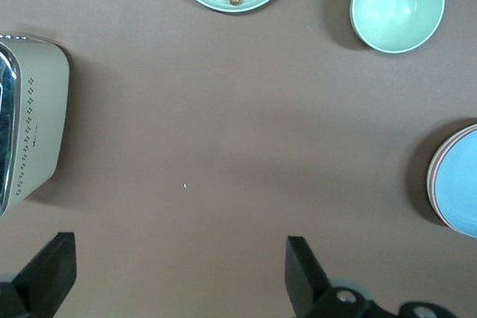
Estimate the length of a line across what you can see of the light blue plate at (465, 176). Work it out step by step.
Actual span ≈ 16.6 cm
Edges: (465, 135), (465, 233)
Apparent span = 233 - 135 = 98 px
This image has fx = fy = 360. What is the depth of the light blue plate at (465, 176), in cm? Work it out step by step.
Distance from the camera = focal length × actual span / apparent span = 360 × 16.6 / 98 = 61.0 cm
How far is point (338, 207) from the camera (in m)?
0.63
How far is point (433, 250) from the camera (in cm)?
64.0
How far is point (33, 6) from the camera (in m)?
0.58
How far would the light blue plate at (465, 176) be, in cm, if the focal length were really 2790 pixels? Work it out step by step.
Distance from the camera = focal length × actual span / apparent span = 2790 × 16.6 / 98 = 472.6 cm
